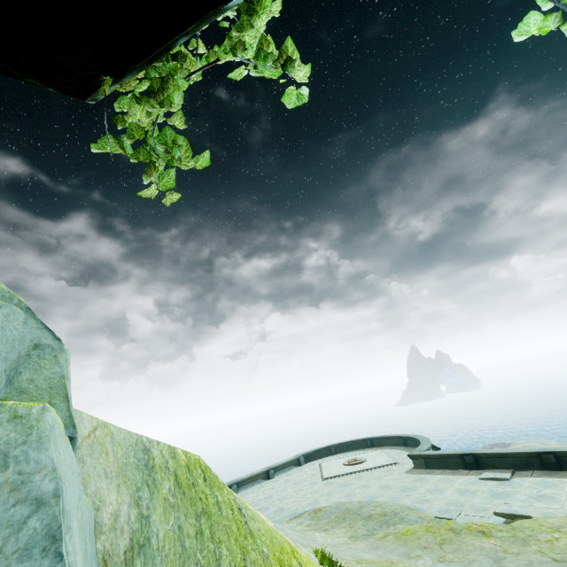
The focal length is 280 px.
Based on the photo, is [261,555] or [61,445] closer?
[61,445]

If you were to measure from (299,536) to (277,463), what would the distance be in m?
17.3

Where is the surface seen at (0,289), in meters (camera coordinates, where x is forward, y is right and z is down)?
(3.41, -3.40, 0.07)

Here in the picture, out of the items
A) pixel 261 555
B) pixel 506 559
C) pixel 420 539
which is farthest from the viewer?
pixel 420 539

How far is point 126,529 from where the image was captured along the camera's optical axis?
3.51 metres

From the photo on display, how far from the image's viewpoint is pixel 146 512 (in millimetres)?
3791

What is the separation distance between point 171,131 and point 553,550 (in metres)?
12.8

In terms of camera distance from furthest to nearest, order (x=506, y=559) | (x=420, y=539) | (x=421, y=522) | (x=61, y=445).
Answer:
(x=421, y=522)
(x=420, y=539)
(x=506, y=559)
(x=61, y=445)

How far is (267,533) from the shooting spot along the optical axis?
497 cm

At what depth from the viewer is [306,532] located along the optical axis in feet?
35.5

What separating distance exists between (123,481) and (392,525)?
37.6 ft

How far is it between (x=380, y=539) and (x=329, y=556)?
19.7ft

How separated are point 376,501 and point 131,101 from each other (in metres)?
17.3

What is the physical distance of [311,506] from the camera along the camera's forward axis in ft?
53.1

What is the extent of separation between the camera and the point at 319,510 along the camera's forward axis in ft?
47.2

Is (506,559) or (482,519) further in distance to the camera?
(482,519)

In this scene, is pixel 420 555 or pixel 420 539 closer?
pixel 420 555

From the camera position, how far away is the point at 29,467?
1.69 metres

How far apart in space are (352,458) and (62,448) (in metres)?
26.0

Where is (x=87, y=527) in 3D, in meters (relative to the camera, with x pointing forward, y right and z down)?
(2.88, -2.00, 2.48)

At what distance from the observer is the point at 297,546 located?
6055 mm

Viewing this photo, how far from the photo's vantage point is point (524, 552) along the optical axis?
25.6 ft

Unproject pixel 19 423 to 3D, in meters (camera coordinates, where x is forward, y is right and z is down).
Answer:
(1.78, -1.66, 0.87)
